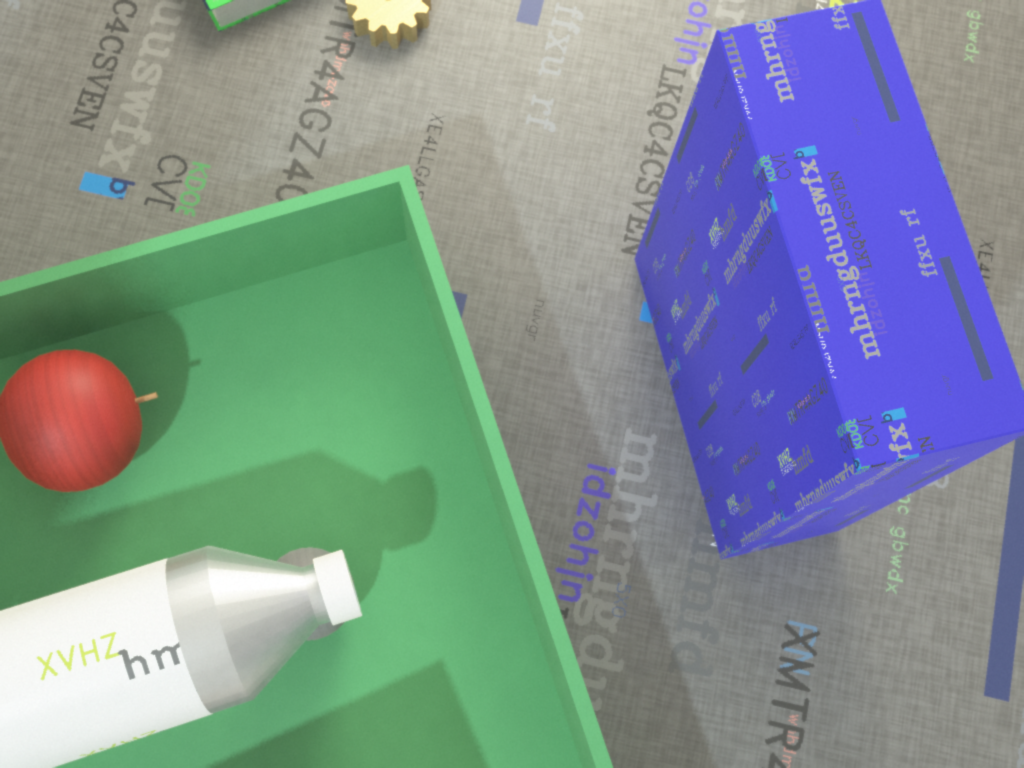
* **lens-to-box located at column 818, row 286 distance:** 40.4cm
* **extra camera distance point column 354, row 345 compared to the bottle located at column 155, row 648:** 13.7cm
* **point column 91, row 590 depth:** 50.2cm
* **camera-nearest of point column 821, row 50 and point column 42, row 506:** point column 821, row 50
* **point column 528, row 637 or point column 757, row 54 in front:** point column 757, row 54
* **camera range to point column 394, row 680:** 57.7cm
